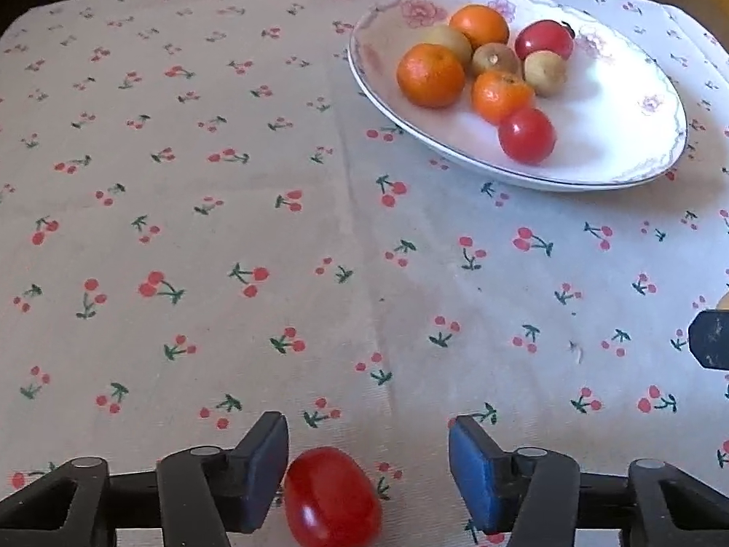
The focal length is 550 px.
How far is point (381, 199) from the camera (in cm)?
24.4
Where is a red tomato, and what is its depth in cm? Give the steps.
Position in the image: (330, 501)
Endpoints: (286, 517), (372, 486)
Size in pixels = sqrt((372 - 286)^2 + (517 - 486)^2) = 91 px
Physical size ≈ 2.7 cm
Depth = focal length * physical size / size in pixels = 550 * 2.7 / 91 = 16.3 cm
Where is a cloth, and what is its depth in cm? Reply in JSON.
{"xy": [161, 228], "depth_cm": 22.2}
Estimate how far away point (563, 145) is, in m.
0.26
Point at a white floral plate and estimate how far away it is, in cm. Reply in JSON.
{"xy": [618, 116], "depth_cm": 27.8}
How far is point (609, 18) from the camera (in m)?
0.36
